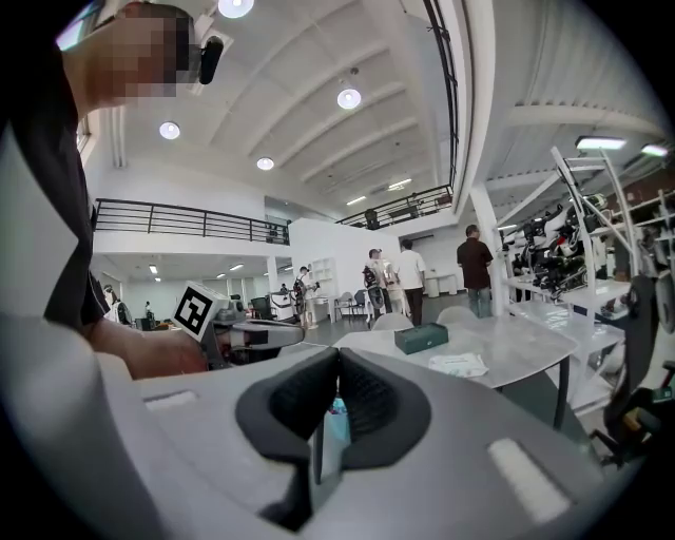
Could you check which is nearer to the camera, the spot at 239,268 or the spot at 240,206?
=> The spot at 240,206.
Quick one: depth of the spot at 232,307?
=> 0.23 m.
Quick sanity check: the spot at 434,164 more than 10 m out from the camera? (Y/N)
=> N.
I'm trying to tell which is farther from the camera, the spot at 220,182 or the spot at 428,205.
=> The spot at 428,205.
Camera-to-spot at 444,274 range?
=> 5.59 m.
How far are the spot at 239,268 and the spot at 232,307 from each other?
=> 7.21 m.
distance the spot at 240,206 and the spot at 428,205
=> 6.92 m.
